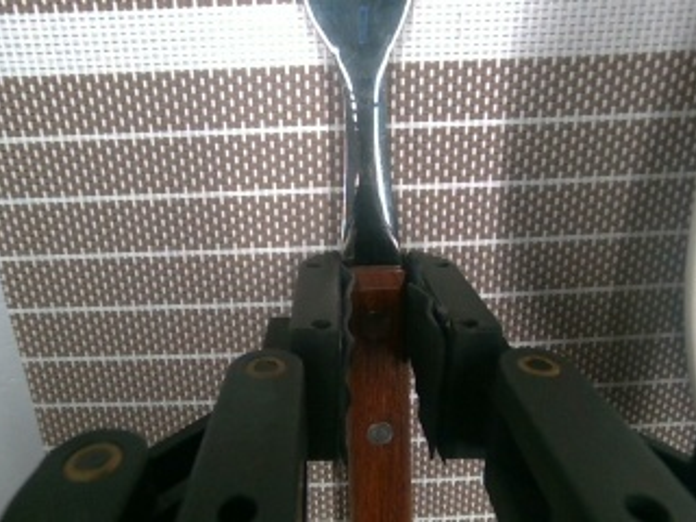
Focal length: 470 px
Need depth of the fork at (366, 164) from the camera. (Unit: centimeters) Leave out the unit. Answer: 10.3
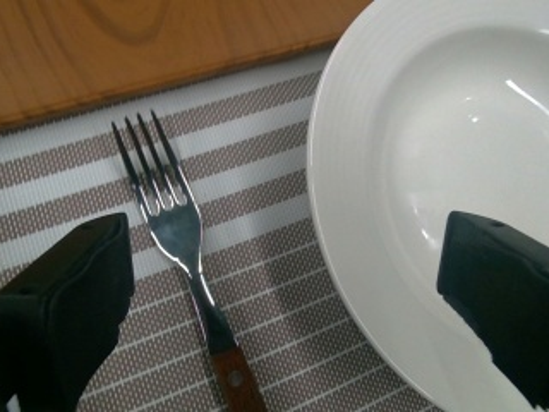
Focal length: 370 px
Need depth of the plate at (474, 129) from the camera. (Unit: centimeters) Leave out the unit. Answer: 19.5
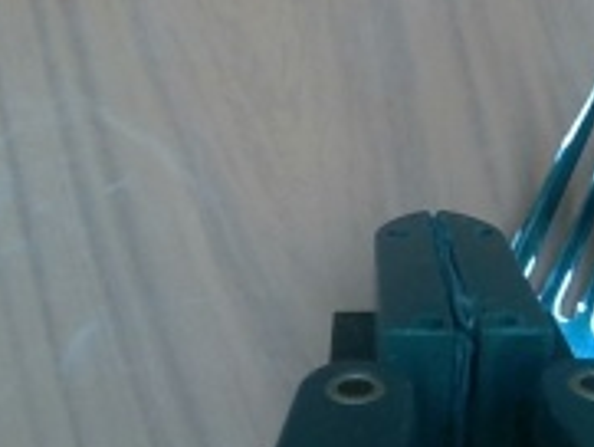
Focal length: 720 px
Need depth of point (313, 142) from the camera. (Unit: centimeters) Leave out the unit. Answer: 12.7
